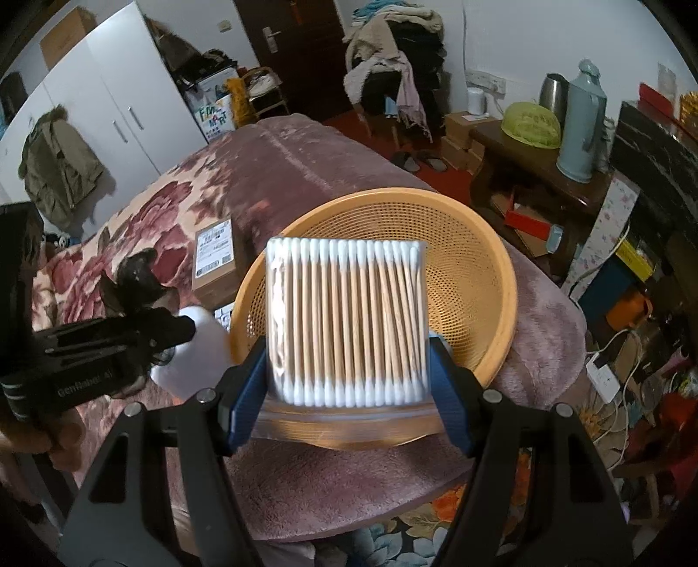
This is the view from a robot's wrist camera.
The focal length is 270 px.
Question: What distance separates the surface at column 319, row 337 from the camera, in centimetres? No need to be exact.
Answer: 10 centimetres

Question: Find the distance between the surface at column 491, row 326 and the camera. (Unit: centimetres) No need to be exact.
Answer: 19 centimetres

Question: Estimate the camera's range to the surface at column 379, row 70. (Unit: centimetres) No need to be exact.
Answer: 115 centimetres

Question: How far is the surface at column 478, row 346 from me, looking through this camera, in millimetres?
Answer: 214 millimetres

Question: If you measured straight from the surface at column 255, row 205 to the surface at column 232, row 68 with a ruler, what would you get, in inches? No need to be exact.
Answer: 61 inches

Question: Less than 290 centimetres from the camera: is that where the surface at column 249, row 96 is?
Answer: Yep

